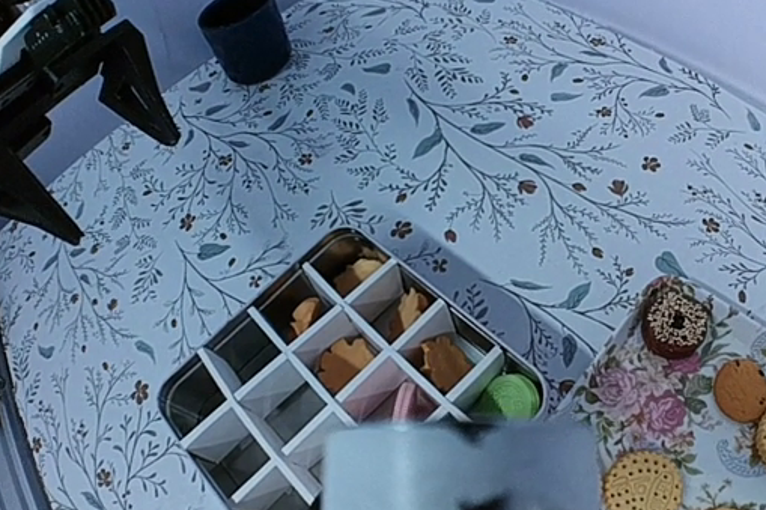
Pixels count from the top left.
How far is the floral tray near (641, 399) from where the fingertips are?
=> 24.4 centimetres.
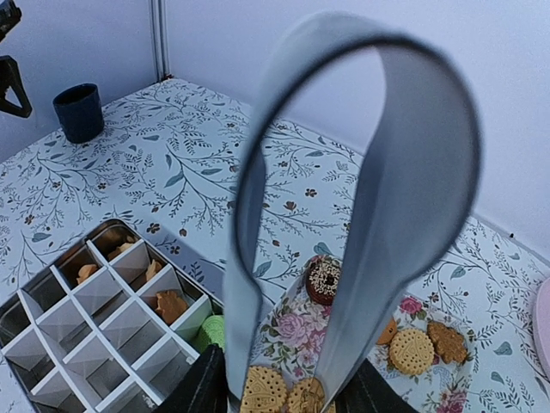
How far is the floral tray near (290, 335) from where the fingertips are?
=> 17.7 centimetres.
